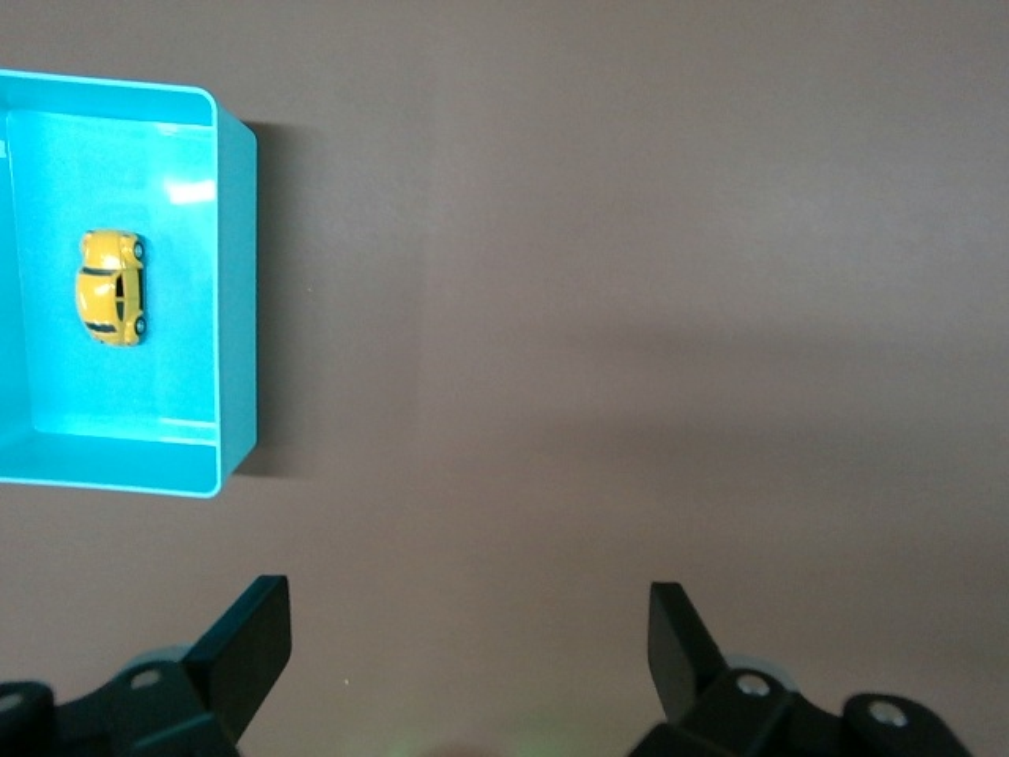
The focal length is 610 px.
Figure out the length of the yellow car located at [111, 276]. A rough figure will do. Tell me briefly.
Around 102mm, longest side.

